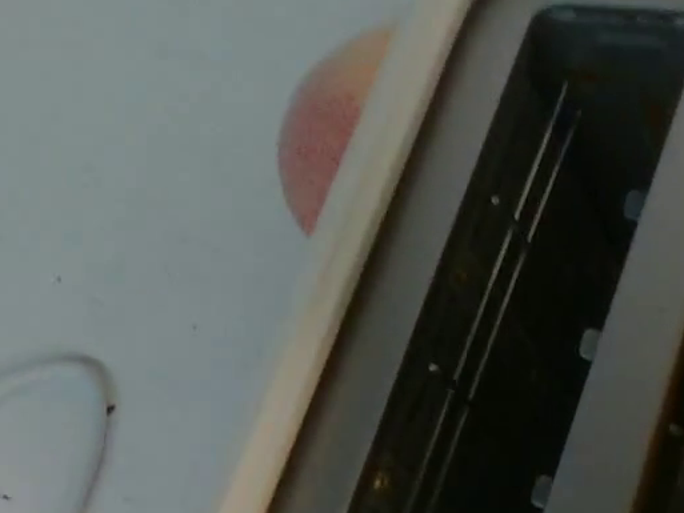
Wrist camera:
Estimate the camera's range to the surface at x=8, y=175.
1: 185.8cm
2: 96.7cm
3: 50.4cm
3
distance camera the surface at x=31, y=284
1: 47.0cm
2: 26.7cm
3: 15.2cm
1
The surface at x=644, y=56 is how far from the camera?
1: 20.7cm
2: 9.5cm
1
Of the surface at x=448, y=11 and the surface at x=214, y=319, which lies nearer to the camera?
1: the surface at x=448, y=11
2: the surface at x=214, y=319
1
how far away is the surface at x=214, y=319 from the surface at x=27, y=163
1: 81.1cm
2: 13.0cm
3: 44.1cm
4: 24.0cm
2
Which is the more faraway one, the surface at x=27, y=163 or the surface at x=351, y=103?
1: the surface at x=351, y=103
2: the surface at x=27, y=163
2
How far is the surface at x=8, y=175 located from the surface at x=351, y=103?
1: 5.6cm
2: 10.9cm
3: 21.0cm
3
